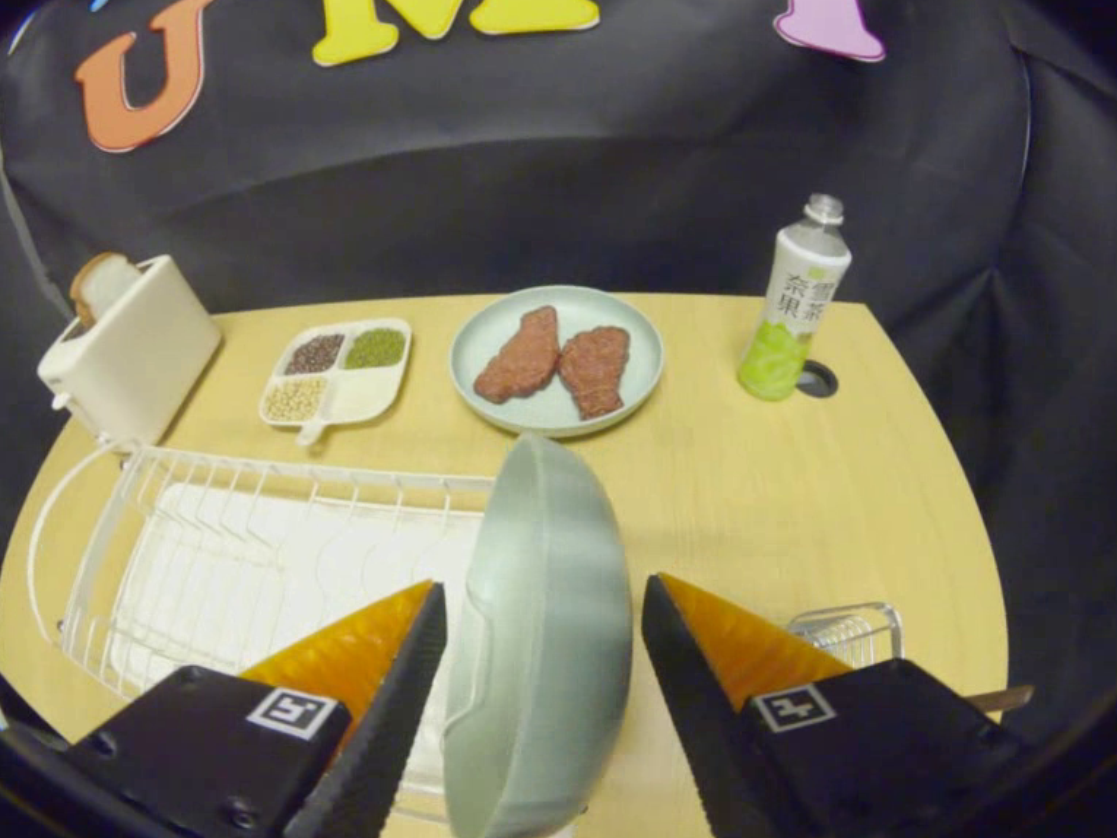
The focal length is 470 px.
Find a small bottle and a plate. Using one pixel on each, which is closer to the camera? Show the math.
Small bottle: pixel (814, 251), depth ≈ 29.7 cm
Plate: pixel (540, 412), depth ≈ 44.2 cm
Depths: 29.7 < 44.2
Answer: small bottle
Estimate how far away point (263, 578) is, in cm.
31.4
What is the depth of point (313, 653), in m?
0.09
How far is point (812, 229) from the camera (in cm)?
29.2
